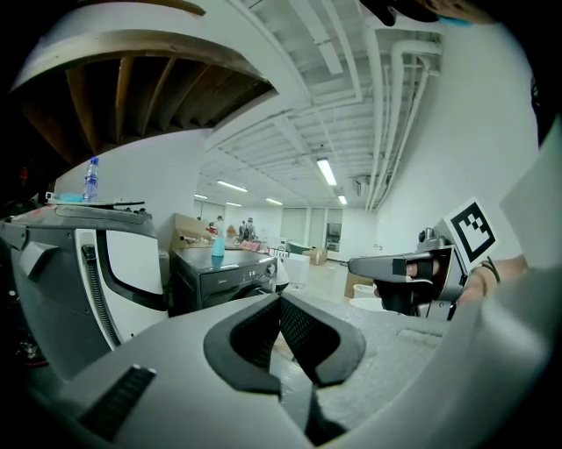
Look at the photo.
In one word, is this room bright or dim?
Bright

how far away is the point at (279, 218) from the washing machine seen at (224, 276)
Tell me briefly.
Approximately 527 centimetres.

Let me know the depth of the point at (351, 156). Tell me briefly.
Depth: 230 centimetres.

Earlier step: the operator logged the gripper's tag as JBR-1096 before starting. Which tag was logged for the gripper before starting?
The gripper's tag was logged as JBR-1096.

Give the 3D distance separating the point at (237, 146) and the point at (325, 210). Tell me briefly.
The distance is about 423 centimetres.

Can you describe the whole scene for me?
A wide fisheye view looks past dark gripper jaws into a large white room with exposed ceiling pipes and strip lights. A dark grey appliance with a bottle on top stands to the left, near a bulky grey and white object. On the right, a hand holds another device with a black and white square marker, and a few people are visible in the background.

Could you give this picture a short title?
Gripper view of a bright workspace

